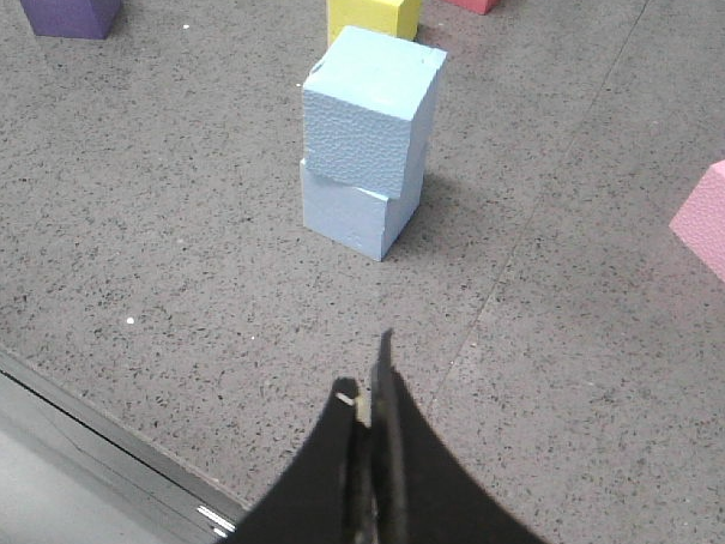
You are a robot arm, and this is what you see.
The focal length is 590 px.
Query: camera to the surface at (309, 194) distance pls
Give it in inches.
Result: Approximately 14 in.
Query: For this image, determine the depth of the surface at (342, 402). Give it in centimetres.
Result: Somewhere near 10 cm.
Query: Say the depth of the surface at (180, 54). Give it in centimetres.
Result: The surface at (180, 54) sits about 50 cm away.
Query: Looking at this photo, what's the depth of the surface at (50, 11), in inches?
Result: About 19 in from the camera.
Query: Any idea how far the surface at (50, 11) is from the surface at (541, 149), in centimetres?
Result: About 42 cm.
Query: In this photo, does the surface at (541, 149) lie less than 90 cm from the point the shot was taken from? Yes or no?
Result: yes
